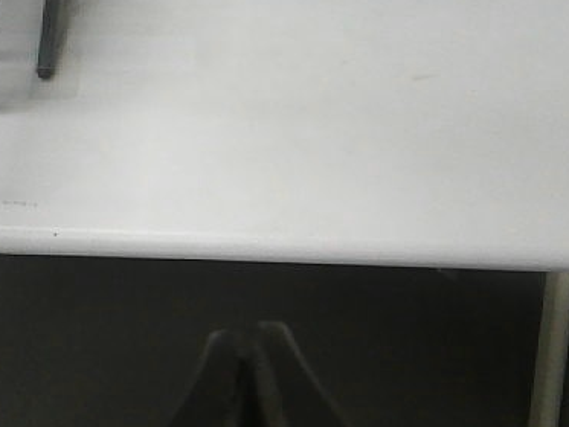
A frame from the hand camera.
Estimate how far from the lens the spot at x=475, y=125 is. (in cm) Roughly 47 centimetres
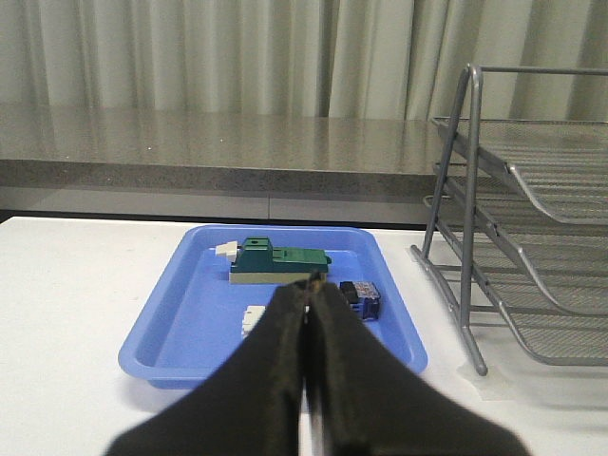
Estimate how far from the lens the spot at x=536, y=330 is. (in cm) Roughly 48 centimetres
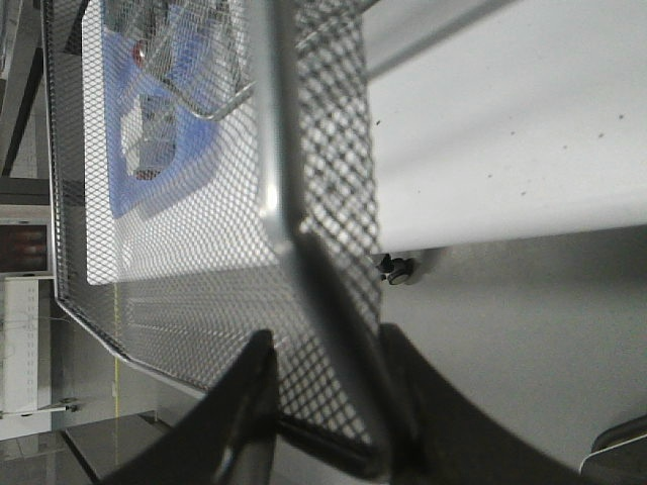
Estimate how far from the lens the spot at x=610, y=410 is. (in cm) Roughly 88 centimetres
